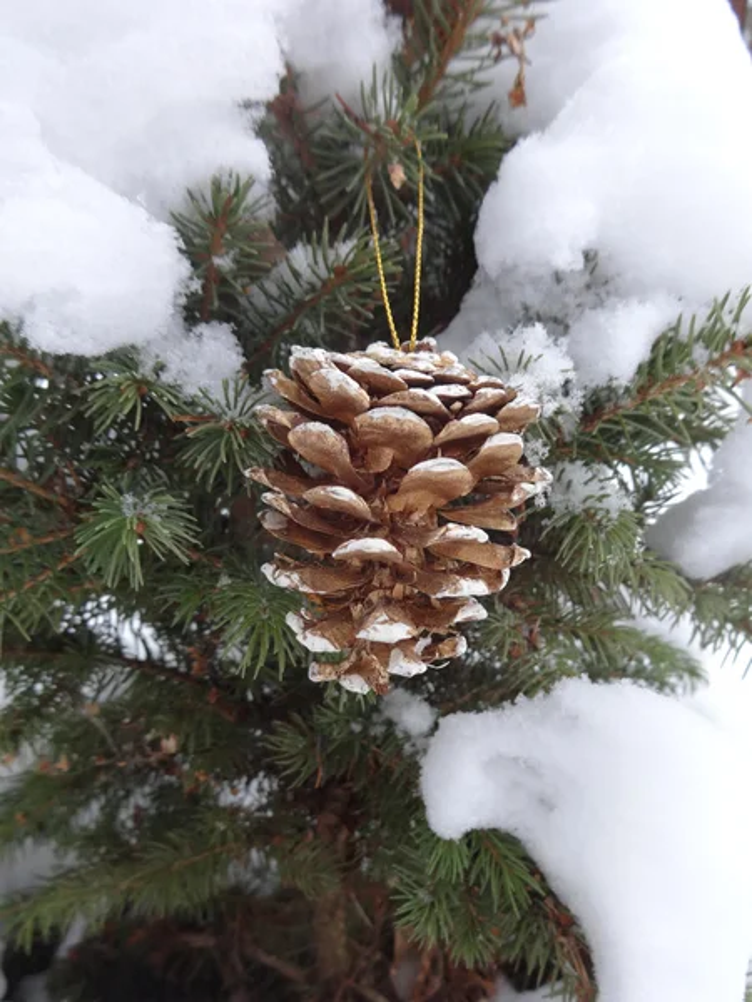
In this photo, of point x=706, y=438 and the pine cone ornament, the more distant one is point x=706, y=438.
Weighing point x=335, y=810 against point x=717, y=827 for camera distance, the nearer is point x=717, y=827.
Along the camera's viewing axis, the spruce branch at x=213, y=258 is 208 millimetres out.
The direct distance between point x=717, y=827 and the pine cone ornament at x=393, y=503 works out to 116 millimetres.
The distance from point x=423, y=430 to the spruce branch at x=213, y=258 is 69 millimetres.
